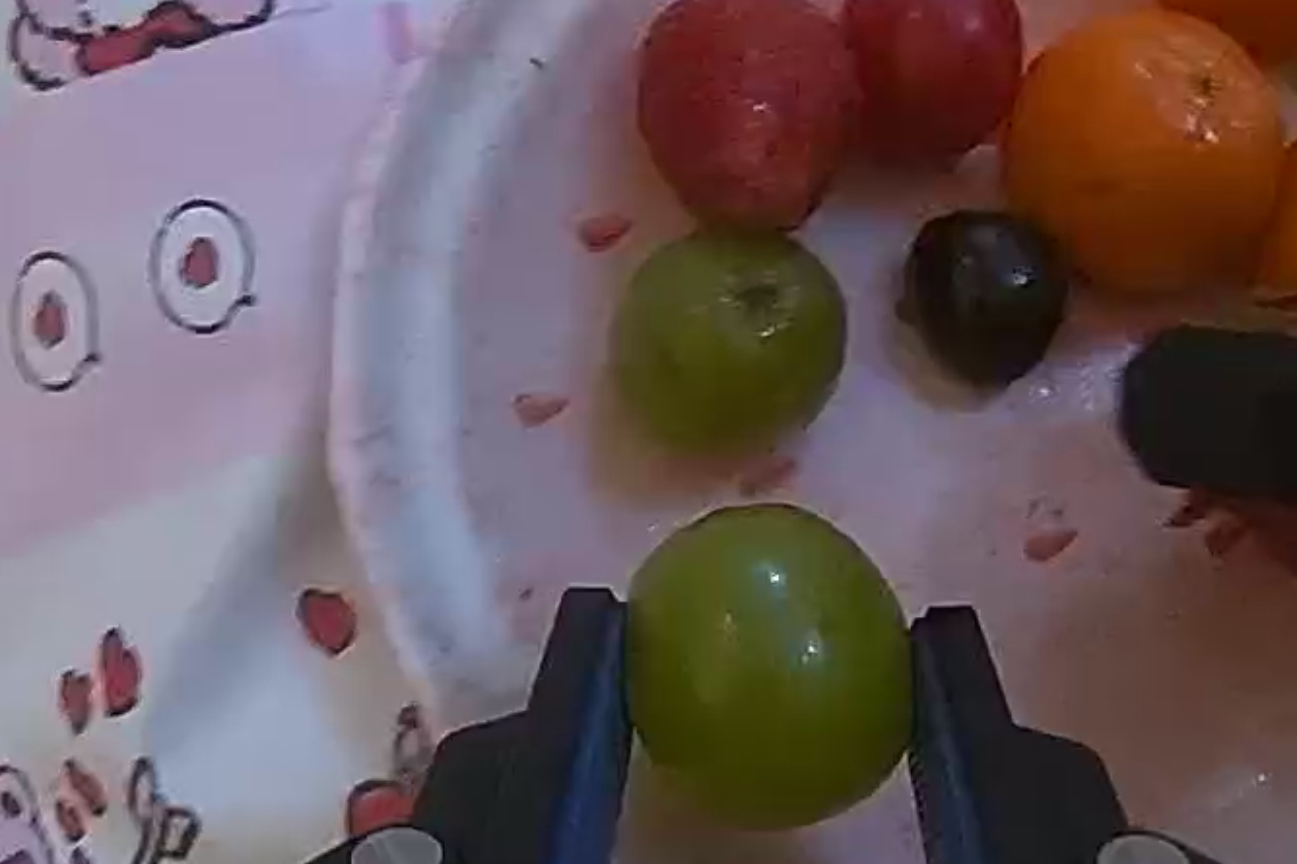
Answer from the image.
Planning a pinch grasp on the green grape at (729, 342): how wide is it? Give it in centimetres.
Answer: roughly 3.0 cm
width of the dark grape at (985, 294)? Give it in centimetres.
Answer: My estimate is 2.5 cm.
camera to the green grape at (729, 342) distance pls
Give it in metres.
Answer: It's 0.147 m away.
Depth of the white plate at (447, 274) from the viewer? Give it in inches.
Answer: 5.9 in or so.
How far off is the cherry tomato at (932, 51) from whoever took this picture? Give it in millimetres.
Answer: It's roughly 172 mm from the lens.
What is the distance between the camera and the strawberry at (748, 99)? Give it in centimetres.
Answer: About 15.5 cm.
